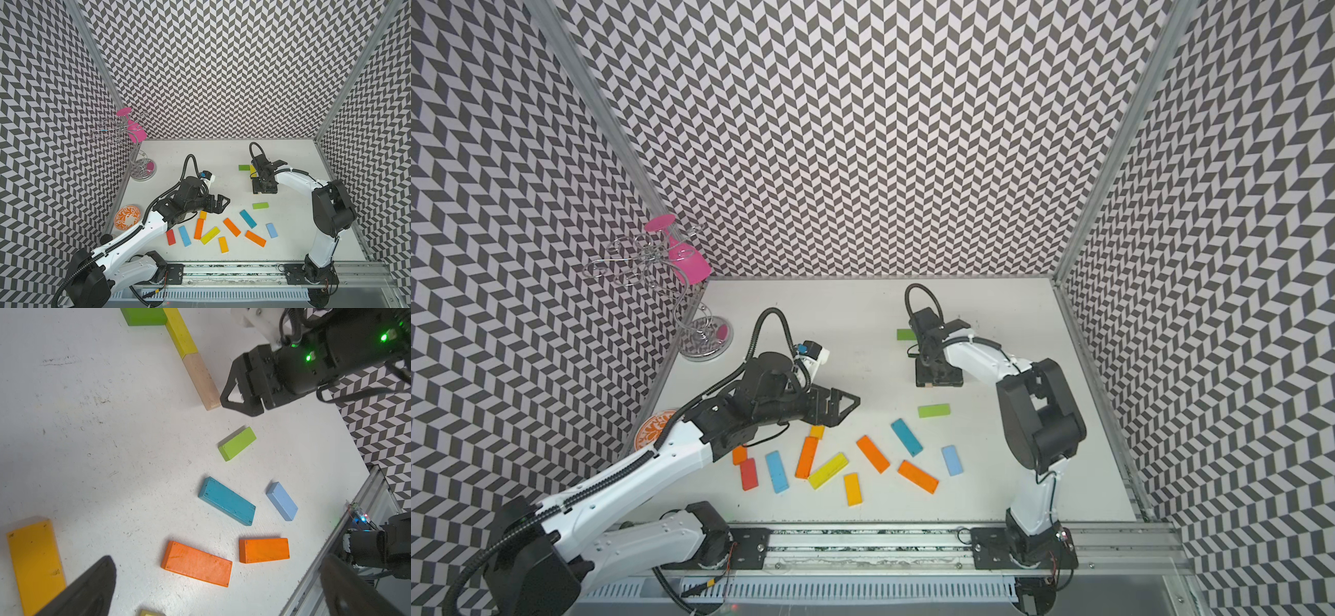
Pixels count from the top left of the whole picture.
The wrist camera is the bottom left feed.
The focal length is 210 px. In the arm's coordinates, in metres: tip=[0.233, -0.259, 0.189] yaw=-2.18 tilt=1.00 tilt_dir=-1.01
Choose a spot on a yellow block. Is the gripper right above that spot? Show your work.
Yellow block: at (179, 329)
Going straight down, the gripper lands at: (127, 548)
Offset right in the image ≈ 0.032 m
Offset up in the image ≈ 0.305 m
Image right, in the arm's axes = (cos(yaw), sin(yaw)) = (cos(-2.18), sin(-2.18)) = (-0.572, -0.820)
Image up, in the arm's axes = (-sin(yaw), cos(yaw)) = (0.820, -0.572)
Move = offset right · image right + offset up · image up = 0.032 · (-0.572, -0.820) + 0.305 · (0.820, -0.572) = (0.232, -0.201) m
New position = tip + move = (0.233, -0.259) + (0.232, -0.201) = (0.465, -0.460) m
Distance to move = √(0.232² + (-0.201)²) = 0.307 m
Lined up (within 0.02 m)? 0.307 ≥ 0.02, so no
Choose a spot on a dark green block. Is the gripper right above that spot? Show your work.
Dark green block: at (143, 312)
Going straight down, the gripper lands at: (127, 548)
Offset right in the image ≈ -0.027 m, after correcting for the viewing angle (in raw pixels, the point is right of the landing spot)
Offset up in the image ≈ 0.302 m
Image right, in the arm's axes = (cos(yaw), sin(yaw)) = (cos(-2.18), sin(-2.18)) = (-0.572, -0.820)
Image up, in the arm's axes = (-sin(yaw), cos(yaw)) = (0.820, -0.572)
Move = offset right · image right + offset up · image up = -0.027 · (-0.572, -0.820) + 0.302 · (0.820, -0.572) = (0.263, -0.151) m
New position = tip + move = (0.233, -0.259) + (0.263, -0.151) = (0.496, -0.410) m
Distance to move = √(0.263² + (-0.151)²) = 0.303 m
Lined up (within 0.02 m)? 0.303 ≥ 0.02, so no
